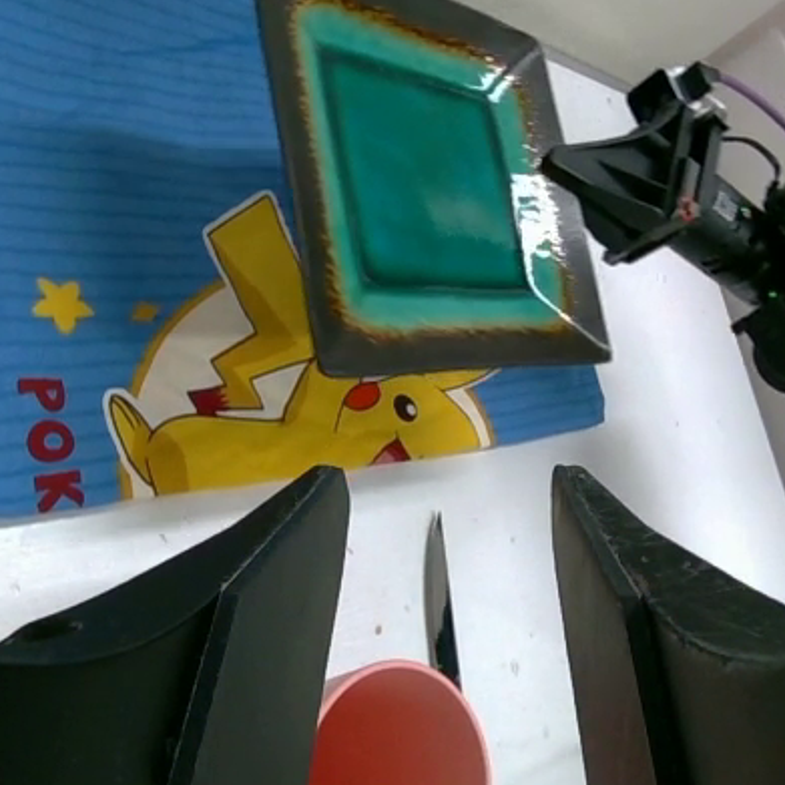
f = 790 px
Q: What is the forward (approach-axis) distance from the jaw tips to the square green plate at pixel 444,259 (mm)?
A: ~209 millimeters
Q: Sideways adjustment for the cup at pixel 400,777 (mm)?
A: left 25 millimeters
Q: Does the knife at pixel 440,637 appear on the left or right relative to the tool tip?
A: left
Q: How far ahead of the fingertips, along the gripper's axis, is the knife at pixel 440,637 (mm)?
A: ~99 millimeters
Q: What is the depth value of the cup at pixel 400,777 (mm)?
A: ~322 millimeters
